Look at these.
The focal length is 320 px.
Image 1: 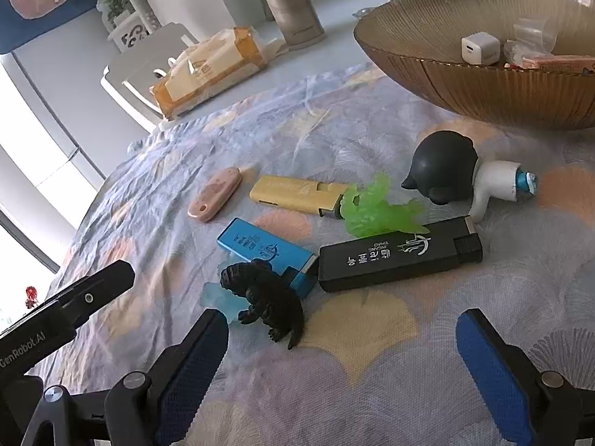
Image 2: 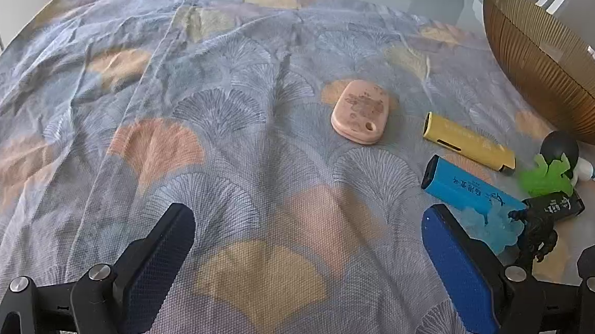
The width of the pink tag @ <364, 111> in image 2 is 1.4 in.
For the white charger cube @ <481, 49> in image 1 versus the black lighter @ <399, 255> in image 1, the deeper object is the white charger cube.
